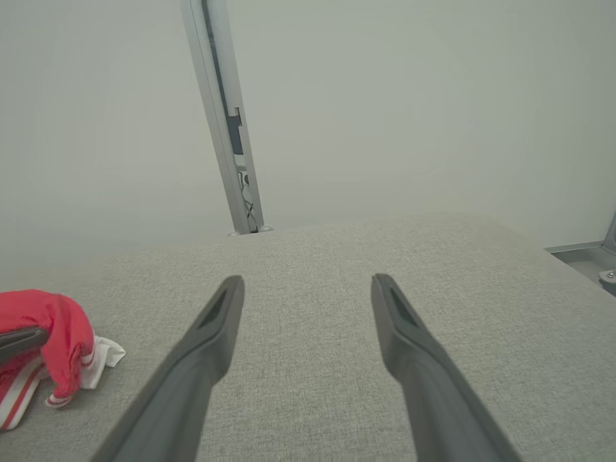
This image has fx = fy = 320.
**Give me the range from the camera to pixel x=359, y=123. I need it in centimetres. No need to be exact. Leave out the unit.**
68

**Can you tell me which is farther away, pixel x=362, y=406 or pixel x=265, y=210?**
pixel x=265, y=210

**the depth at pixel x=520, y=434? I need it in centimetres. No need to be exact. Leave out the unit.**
17

